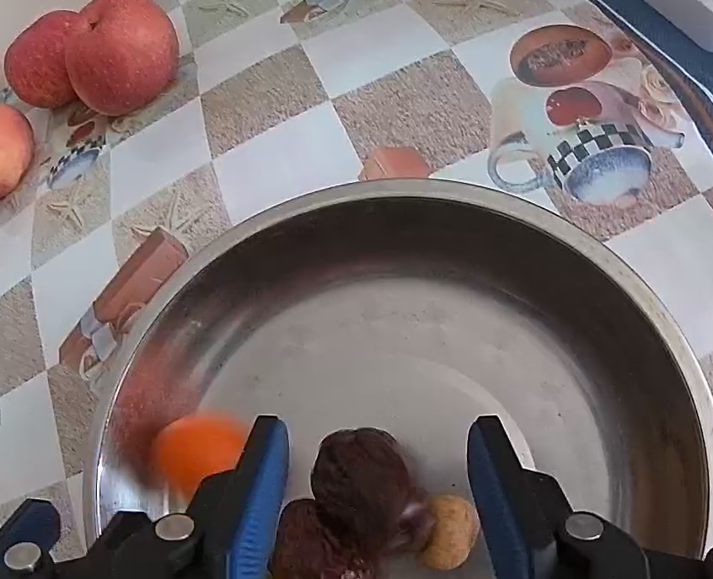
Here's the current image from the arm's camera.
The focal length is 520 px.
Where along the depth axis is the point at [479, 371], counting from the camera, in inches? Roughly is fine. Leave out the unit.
7
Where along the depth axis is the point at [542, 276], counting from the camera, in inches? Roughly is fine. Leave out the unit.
7
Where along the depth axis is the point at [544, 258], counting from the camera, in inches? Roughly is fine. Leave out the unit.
7
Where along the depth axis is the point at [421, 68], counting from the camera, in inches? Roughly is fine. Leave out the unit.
9
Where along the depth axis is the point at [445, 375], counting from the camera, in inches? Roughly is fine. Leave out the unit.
7
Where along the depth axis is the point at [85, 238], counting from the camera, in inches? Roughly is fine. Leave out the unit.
10
